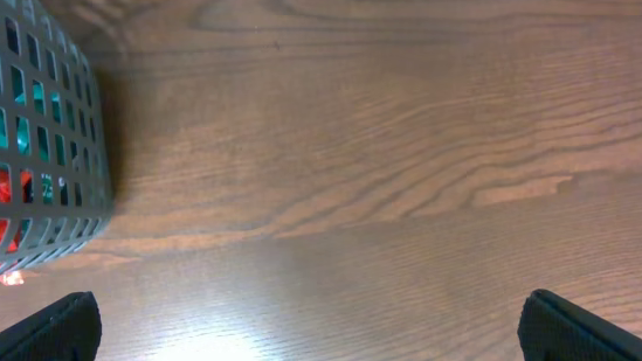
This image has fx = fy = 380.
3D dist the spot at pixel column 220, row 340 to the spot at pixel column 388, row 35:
0.390 metres
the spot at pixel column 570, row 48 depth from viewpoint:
0.457 metres
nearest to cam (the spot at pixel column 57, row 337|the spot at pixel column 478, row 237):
the spot at pixel column 57, row 337
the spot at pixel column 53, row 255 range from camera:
0.303 metres
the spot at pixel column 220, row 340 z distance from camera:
0.396 metres
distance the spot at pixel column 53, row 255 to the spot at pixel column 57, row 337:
0.281 metres
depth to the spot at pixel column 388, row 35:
0.447 metres
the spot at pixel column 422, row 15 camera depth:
0.452 metres
